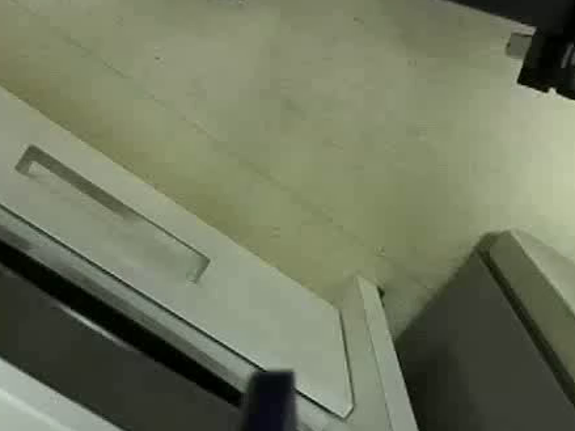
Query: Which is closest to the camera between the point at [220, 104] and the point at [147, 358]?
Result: The point at [147, 358].
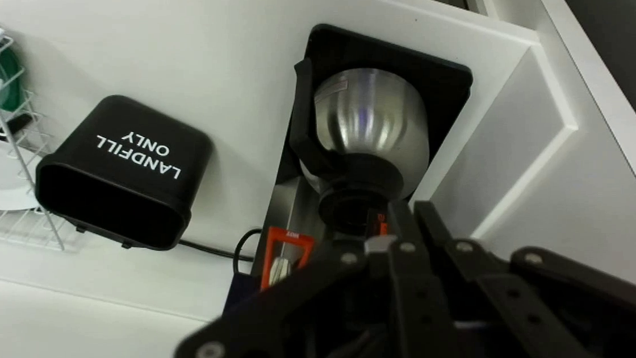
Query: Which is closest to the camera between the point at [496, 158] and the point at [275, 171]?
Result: The point at [496, 158].
